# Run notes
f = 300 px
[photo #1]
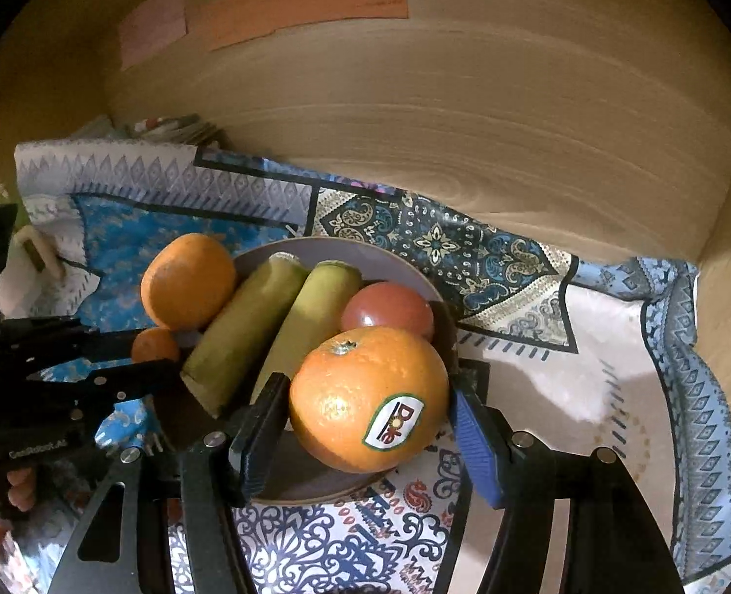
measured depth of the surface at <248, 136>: 10.8 inches.
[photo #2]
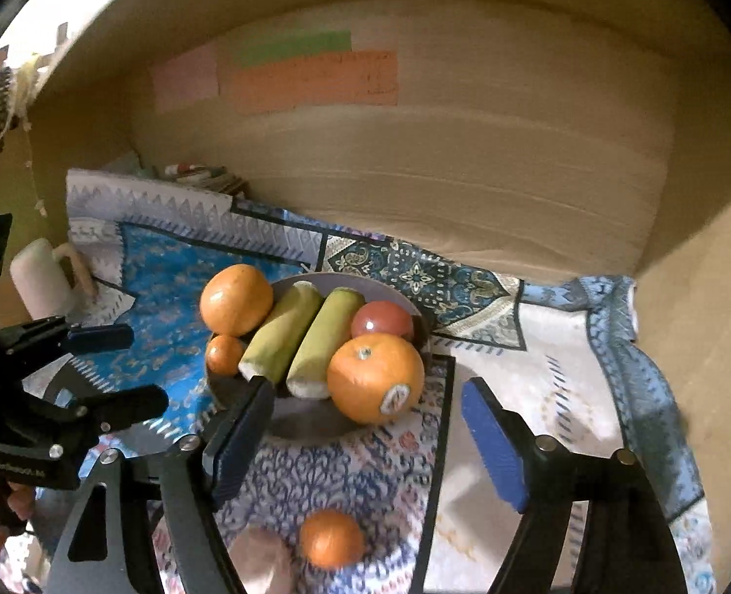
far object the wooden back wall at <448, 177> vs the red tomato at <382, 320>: The wooden back wall.
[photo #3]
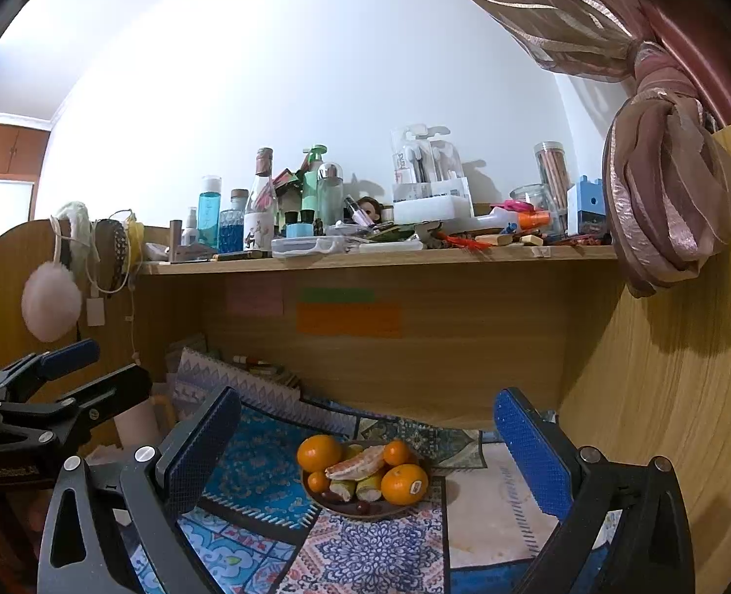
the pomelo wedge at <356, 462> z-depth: 14.7 inches.
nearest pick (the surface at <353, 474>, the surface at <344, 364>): The surface at <353, 474>.
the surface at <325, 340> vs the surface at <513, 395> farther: The surface at <325, 340>.
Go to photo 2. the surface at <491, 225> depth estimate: 12.2 inches.
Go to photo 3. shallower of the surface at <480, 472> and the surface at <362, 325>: The surface at <480, 472>.
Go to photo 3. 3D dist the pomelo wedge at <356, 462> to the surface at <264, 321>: 14.1 inches.
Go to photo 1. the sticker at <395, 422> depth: 3.2 inches.
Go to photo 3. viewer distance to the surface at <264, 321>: 24.1 inches.
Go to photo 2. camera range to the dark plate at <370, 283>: 12.4 inches.
